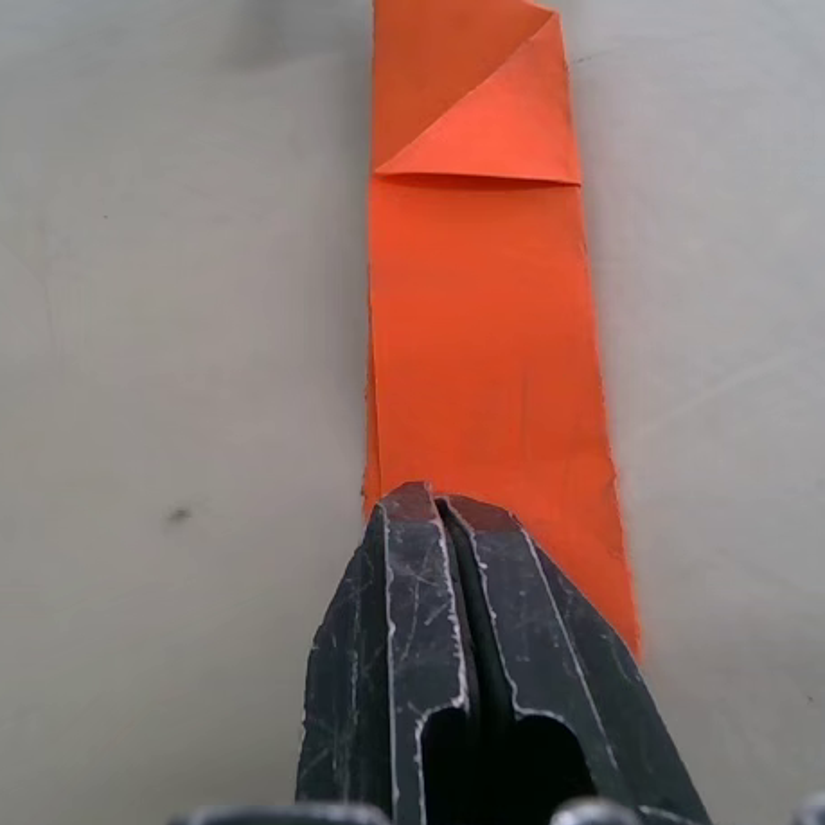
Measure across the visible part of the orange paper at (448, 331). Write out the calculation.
Actual span ≈ 3.5 cm
Edge pixels: (370, 341), (593, 313)
Apparent span = sqrt((593 - 370)^2 + (341 - 313)^2) = 225 px
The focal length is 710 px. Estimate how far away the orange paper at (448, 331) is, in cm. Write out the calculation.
Depth = focal length * actual span / apparent span = 710 * 3.5 / 225 = 11.0 cm
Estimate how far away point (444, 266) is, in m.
0.115
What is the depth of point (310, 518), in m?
0.106
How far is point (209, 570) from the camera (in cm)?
10.3
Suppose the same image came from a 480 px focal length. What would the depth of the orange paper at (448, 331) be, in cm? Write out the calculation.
Depth = focal length * actual span / apparent span = 480 * 3.5 / 225 = 7.5 cm
